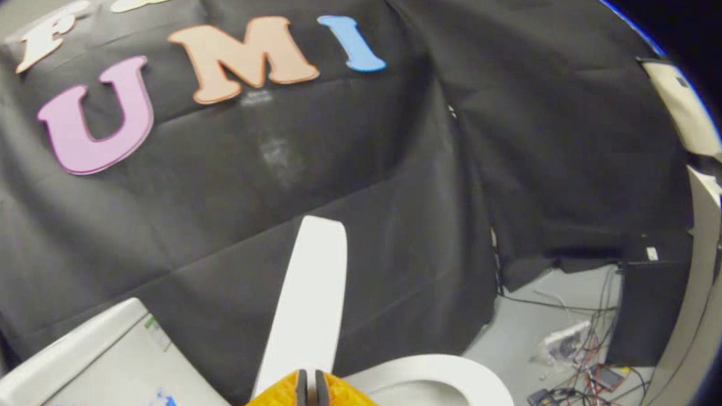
Input: what's the gap in depth from the spot at pixel (136, 76) to the spot at pixel (426, 328)
Output: About 33.1 centimetres.
Input: Give a pixel on the tank, and its distance along the optical axis in cm.
Output: (90, 383), 14.2 centimetres
Input: what's the real distance the black cloth wall at (235, 202) to the spot at pixel (372, 230)
Output: It comes to 34.5 centimetres.
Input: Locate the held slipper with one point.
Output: I can't tell, because I don't see any held slipper.
